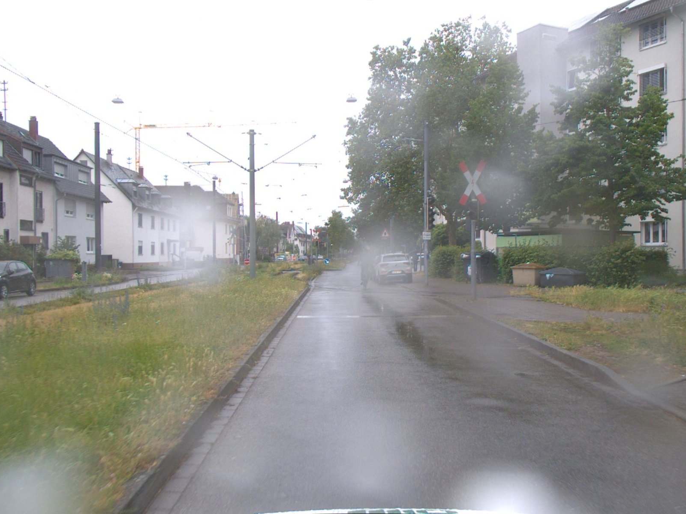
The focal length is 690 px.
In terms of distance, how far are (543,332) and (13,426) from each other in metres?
9.19

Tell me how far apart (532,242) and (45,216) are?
35.2 m

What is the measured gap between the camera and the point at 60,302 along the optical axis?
22.1m

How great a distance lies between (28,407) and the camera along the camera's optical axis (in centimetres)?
591

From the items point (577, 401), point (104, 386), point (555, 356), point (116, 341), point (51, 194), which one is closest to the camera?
point (104, 386)

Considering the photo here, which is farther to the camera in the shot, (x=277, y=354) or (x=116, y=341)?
(x=277, y=354)

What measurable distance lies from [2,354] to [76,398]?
317 centimetres

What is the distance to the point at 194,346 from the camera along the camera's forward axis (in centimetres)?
917

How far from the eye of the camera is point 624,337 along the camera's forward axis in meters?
11.3

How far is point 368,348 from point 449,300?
9.65 m

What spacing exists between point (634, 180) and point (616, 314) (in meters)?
14.4

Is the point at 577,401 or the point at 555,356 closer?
the point at 577,401

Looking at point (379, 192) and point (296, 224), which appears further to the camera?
point (296, 224)

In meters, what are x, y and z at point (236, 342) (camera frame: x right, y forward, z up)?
(-1.64, 10.80, -1.27)

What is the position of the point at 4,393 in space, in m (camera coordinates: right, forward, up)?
(-3.05, 6.36, -1.17)

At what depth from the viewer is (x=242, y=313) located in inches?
545

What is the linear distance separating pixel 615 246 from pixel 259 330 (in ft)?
59.9

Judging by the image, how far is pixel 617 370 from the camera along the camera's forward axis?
8.43m

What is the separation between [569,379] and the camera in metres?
8.54

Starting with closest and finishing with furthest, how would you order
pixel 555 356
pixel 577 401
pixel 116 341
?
1. pixel 577 401
2. pixel 116 341
3. pixel 555 356

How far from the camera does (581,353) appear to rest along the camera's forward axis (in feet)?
32.8

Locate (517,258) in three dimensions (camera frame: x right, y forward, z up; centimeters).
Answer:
(760, 2986, -7)

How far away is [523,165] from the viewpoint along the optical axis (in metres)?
36.1
